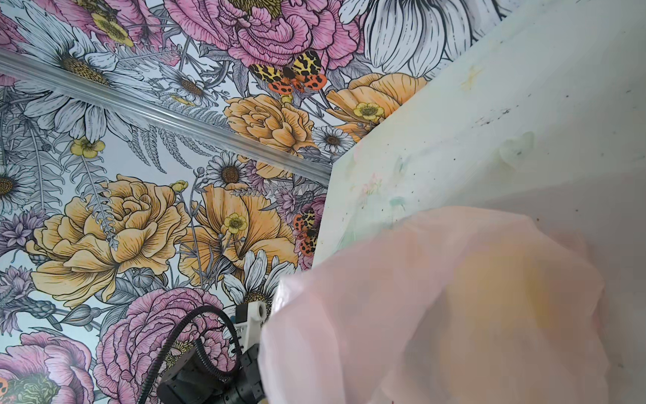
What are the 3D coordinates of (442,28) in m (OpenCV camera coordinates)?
(0.161, -0.216, 0.346)

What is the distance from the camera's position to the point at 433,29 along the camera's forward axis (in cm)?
35.1

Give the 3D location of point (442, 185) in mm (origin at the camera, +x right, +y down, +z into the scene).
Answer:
(158, -19, 330)

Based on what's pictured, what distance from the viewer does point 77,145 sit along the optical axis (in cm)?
66.2

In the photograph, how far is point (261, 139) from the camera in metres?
0.78

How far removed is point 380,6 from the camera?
34.1cm

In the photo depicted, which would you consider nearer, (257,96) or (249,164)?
(257,96)

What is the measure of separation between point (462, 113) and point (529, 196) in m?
0.15

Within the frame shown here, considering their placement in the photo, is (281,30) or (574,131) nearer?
(574,131)

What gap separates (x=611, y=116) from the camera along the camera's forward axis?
186 mm

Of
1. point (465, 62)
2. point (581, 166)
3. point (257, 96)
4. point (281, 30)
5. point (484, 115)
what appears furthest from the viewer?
point (257, 96)

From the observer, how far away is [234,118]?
0.70 meters

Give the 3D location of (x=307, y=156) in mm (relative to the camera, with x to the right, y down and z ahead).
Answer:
(-47, -131, 807)

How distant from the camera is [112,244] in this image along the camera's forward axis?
65.2 cm

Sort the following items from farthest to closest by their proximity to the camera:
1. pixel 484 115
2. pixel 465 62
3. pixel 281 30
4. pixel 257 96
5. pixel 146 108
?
pixel 146 108
pixel 257 96
pixel 281 30
pixel 465 62
pixel 484 115

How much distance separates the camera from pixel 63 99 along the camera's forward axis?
67.1cm

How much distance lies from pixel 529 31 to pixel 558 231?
0.686 ft

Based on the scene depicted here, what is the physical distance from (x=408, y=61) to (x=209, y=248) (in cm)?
65.6

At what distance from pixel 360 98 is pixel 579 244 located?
414mm

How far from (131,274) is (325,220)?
1.732ft

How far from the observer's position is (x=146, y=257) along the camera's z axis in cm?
67.3

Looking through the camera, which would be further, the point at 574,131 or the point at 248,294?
the point at 248,294

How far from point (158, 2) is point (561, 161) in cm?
57.1
